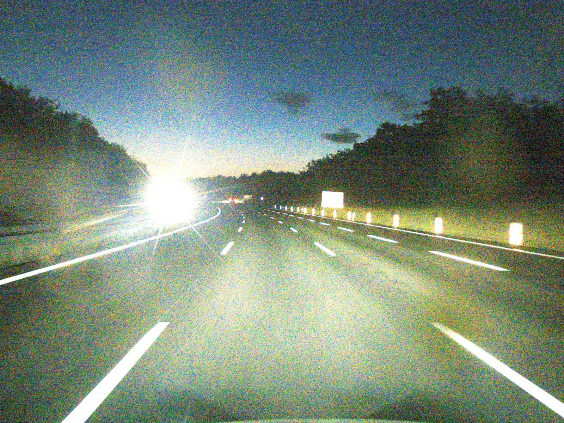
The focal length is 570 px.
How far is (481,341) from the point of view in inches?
255

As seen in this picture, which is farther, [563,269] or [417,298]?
[563,269]

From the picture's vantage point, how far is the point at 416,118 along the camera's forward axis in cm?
6188

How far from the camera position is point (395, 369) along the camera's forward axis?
17.9 feet

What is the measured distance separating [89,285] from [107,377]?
21.5 feet

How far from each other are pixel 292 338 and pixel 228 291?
12.5 feet

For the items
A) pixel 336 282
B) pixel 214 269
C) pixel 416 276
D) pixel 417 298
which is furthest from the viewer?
pixel 214 269

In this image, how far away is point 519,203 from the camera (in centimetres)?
3595

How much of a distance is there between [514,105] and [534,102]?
1673 mm

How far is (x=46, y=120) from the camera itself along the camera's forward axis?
79.4 m

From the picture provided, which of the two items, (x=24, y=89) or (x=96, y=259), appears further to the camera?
(x=24, y=89)

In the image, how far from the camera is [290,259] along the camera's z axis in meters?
17.2

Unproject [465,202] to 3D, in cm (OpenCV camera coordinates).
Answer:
(1464, -65, 4495)

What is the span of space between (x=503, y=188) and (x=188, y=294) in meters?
36.2

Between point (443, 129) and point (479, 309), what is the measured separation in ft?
177

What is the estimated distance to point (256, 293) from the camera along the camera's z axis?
10.3 metres

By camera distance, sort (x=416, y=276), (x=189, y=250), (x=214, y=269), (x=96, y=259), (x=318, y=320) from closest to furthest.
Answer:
(x=318, y=320) < (x=416, y=276) < (x=214, y=269) < (x=96, y=259) < (x=189, y=250)

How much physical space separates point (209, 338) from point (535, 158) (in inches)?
1352

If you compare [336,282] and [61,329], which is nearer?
[61,329]

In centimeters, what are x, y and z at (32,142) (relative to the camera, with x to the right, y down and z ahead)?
(-3277, -871, 7608)

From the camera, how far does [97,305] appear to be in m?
8.96

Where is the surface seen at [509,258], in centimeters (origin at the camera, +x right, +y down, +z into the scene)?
(718, 141, 1776)

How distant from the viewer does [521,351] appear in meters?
6.17
